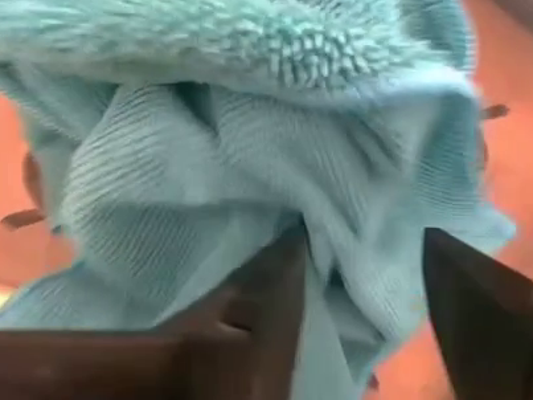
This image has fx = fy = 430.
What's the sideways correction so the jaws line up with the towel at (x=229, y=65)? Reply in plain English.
The off-center distance of the towel at (x=229, y=65) from the gripper centerline is 1.3 inches left.

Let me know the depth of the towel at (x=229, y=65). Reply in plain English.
The camera is separated from the towel at (x=229, y=65) by 3.8 inches.

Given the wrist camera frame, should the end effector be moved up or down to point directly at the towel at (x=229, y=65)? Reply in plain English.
In image space, the end effector points at the towel at (x=229, y=65) after moving up.

